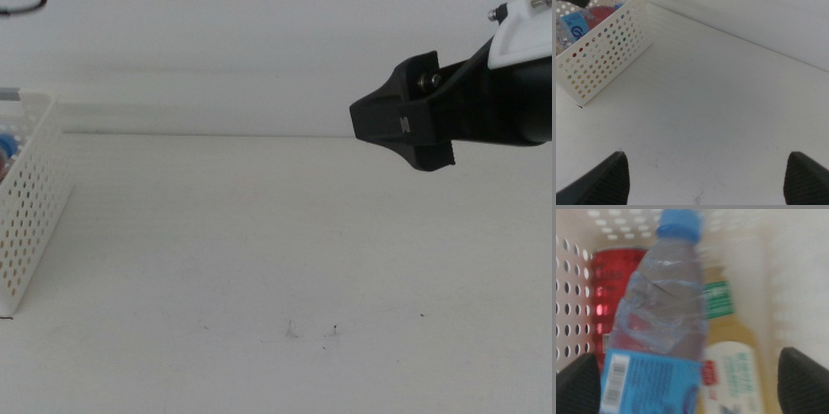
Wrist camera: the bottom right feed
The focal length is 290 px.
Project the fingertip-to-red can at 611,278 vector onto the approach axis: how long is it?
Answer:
152 mm
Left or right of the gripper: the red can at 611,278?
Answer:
left
